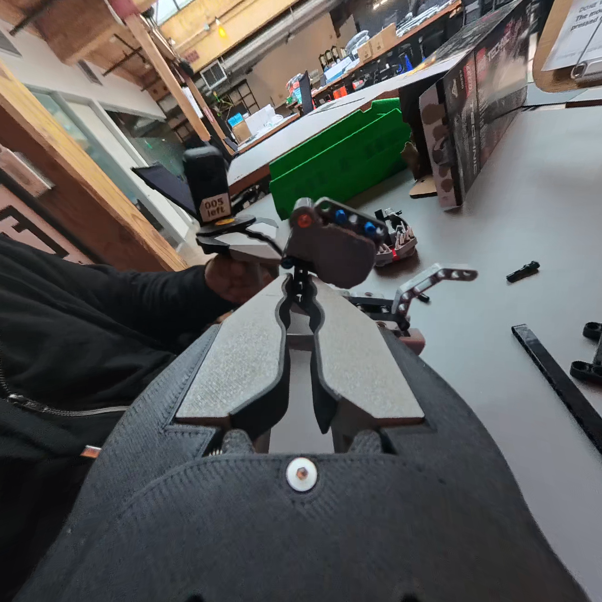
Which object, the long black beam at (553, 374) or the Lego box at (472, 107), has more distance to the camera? Measured from the camera, the farther of the long black beam at (553, 374) and the Lego box at (472, 107) is the Lego box.
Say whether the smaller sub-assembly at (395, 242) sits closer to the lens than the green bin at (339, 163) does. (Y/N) Y.
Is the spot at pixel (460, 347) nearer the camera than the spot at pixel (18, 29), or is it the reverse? Between the spot at pixel (460, 347) and the spot at pixel (18, 29), the lens is nearest to the spot at pixel (460, 347).
